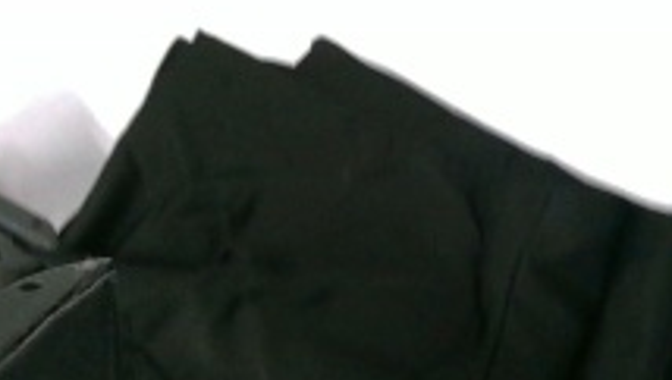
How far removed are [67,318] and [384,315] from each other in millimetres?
122

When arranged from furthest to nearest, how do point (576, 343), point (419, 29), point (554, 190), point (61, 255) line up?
point (419, 29)
point (61, 255)
point (554, 190)
point (576, 343)

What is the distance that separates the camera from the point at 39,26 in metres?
0.352

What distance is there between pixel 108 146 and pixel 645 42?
202 mm

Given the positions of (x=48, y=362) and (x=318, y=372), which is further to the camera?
(x=318, y=372)

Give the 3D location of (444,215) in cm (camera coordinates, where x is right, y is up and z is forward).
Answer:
(3.1, -0.7, 19.5)

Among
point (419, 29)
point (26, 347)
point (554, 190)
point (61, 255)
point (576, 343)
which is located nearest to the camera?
point (26, 347)

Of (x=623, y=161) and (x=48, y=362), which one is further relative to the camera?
(x=623, y=161)

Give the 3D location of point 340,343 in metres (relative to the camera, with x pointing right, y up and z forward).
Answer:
(0.002, -0.044, 0.192)

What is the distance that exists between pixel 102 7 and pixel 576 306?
0.266 m

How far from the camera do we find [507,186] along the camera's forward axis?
0.628 feet

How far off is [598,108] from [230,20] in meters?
0.157

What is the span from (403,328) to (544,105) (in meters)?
0.078

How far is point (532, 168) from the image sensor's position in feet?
0.626

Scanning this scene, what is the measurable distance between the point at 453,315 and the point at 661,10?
109 millimetres

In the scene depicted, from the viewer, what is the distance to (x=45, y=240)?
204 millimetres

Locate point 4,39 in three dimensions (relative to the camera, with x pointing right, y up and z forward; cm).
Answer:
(-16.8, 7.6, 36.2)

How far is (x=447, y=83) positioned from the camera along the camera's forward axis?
0.727 ft

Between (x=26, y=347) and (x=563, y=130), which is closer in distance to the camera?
(x=26, y=347)

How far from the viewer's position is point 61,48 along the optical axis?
1.096 ft

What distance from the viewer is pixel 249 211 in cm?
22.7

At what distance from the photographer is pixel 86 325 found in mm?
82

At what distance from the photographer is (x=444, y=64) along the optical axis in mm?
226
